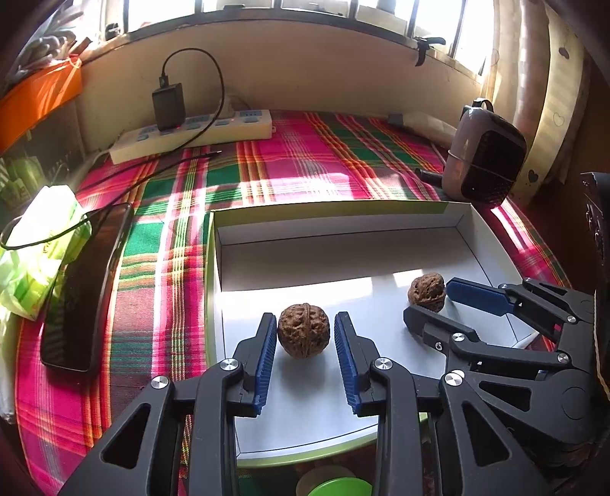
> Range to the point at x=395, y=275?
Close to 171 mm.
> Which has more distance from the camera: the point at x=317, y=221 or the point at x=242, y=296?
That's the point at x=317, y=221.
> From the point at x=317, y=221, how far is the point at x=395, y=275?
Approximately 73 mm.
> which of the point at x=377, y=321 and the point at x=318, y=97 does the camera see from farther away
The point at x=318, y=97, I'd say.
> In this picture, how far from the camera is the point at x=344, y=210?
That's 169 mm.
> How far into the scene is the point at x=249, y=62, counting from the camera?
295 mm.
